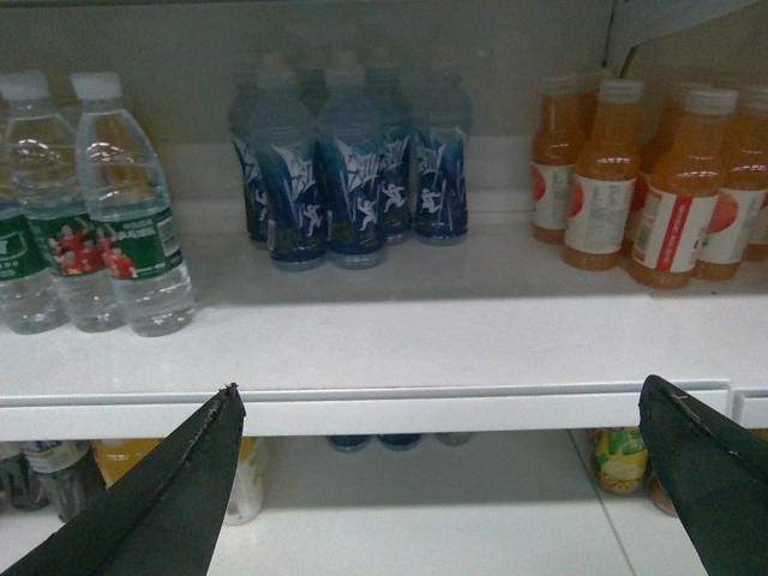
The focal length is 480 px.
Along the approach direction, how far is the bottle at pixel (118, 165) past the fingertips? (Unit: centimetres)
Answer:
Estimated 30.3 cm.
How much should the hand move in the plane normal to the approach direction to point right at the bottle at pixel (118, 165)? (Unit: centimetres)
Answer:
Move 22.2 cm left and 2.9 cm down.
